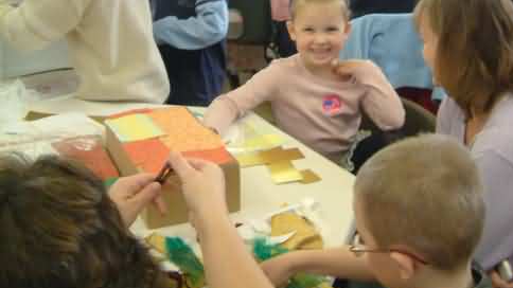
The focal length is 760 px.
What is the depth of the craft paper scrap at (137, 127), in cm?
169.9
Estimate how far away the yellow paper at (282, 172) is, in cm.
178.8
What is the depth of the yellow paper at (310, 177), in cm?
178.2
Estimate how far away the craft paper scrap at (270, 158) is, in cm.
187.0
